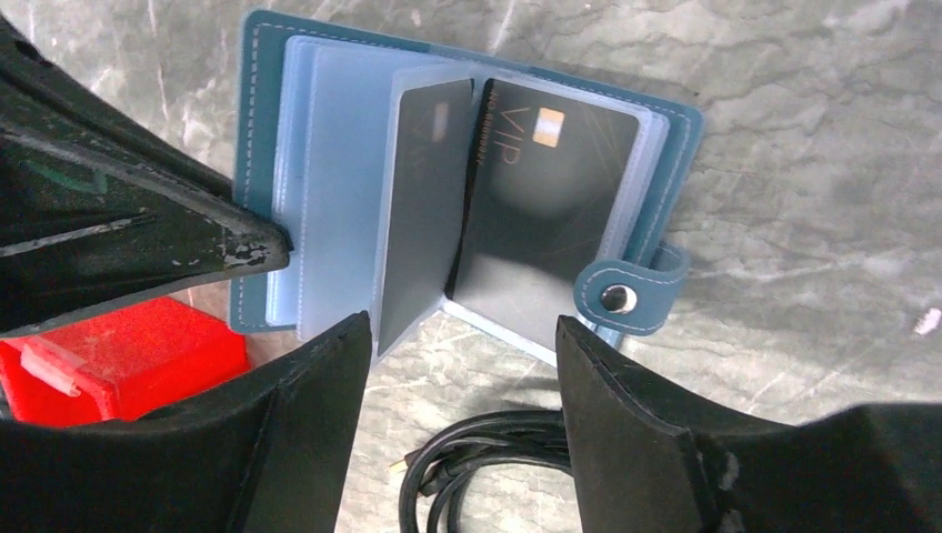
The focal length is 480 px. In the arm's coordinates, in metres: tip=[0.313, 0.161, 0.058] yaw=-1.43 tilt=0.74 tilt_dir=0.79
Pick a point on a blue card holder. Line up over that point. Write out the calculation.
Blue card holder: pixel (625, 289)
Where the gripper would land: (509, 290)
Gap right in the picture ≈ 0.046 m
Gap up in the picture ≈ 0.016 m
Picture right, in the arm's axes = (cos(yaw), sin(yaw)) = (cos(-1.43), sin(-1.43)) = (0.140, -0.990)
Picture up, in the arm's axes = (-sin(yaw), cos(yaw)) = (0.990, 0.140)
Move = gap right × picture right + gap up × picture up = 0.046 × (0.140, -0.990) + 0.016 × (0.990, 0.140) = (0.022, -0.043) m
Goal = tip + move = (0.313, 0.161) + (0.022, -0.043) = (0.335, 0.118) m
Distance to move = √(0.022² + (-0.043)²) = 0.048 m
Lined up before the move (within 0.02 m)? 0.048 ≥ 0.02, so no
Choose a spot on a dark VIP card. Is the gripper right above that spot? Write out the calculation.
Dark VIP card: pixel (551, 150)
Where the gripper would land: (509, 290)
Gap right in the picture ≈ 0.014 m
Gap up in the picture ≈ 0.051 m
Picture right, in the arm's axes = (cos(yaw), sin(yaw)) = (cos(-1.43), sin(-1.43)) = (0.140, -0.990)
Picture up, in the arm's axes = (-sin(yaw), cos(yaw)) = (0.990, 0.140)
Move = gap right × picture right + gap up × picture up = 0.014 × (0.140, -0.990) + 0.051 × (0.990, 0.140) = (0.052, -0.007) m
Goal = tip + move = (0.313, 0.161) + (0.052, -0.007) = (0.365, 0.154) m
Distance to move = √(0.052² + (-0.007)²) = 0.052 m
Lined up (within 0.02 m)? 0.052 ≥ 0.02, so no
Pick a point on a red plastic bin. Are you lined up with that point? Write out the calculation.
Red plastic bin: pixel (109, 366)
Where the gripper would land: (509, 290)
Gap right in the picture ≈ -0.185 m
Gap up in the picture ≈ -0.054 m
Picture right, in the arm's axes = (cos(yaw), sin(yaw)) = (cos(-1.43), sin(-1.43)) = (0.140, -0.990)
Picture up, in the arm's axes = (-sin(yaw), cos(yaw)) = (0.990, 0.140)
Move = gap right × picture right + gap up × picture up = -0.185 × (0.140, -0.990) + (-0.054) × (0.990, 0.140) = (-0.079, 0.176) m
Goal = tip + move = (0.313, 0.161) + (-0.079, 0.176) = (0.234, 0.337) m
Distance to move = √((-0.079)² + 0.176²) = 0.193 m
Lined up (within 0.02 m)? 0.193 ≥ 0.02, so no
